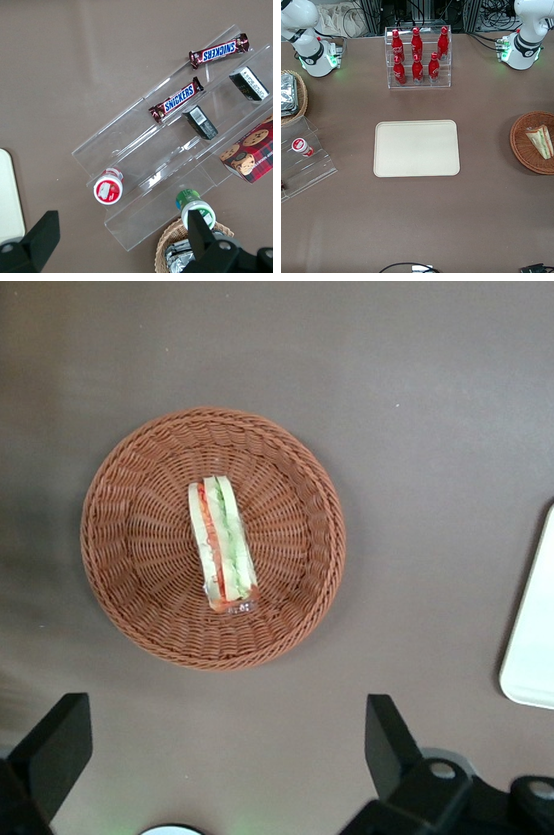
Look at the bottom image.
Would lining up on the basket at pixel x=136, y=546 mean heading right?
No.
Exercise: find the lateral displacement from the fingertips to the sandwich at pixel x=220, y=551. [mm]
Left 32 mm.
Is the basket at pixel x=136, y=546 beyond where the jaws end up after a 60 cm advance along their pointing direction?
No.
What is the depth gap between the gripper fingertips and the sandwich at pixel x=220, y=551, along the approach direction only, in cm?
31.2 cm.
